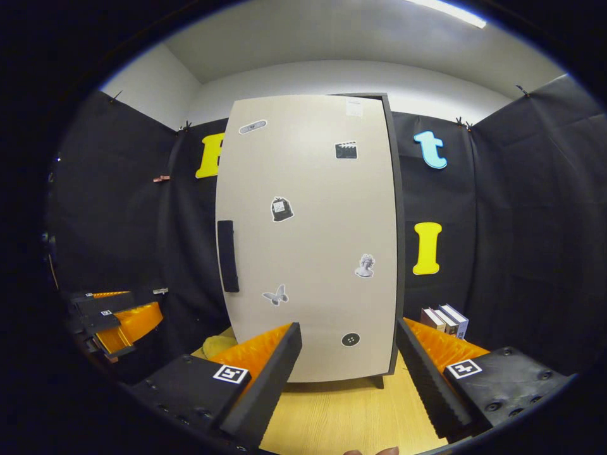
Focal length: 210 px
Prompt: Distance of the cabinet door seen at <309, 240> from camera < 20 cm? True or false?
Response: false

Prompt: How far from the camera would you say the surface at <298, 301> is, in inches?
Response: 13.2 in

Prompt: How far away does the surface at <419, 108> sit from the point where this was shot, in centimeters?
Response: 89.6 cm

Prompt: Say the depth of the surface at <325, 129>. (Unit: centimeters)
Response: 34.7 cm

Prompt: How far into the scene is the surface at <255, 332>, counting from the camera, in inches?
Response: 12.9 in

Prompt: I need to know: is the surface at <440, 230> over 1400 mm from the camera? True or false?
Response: false

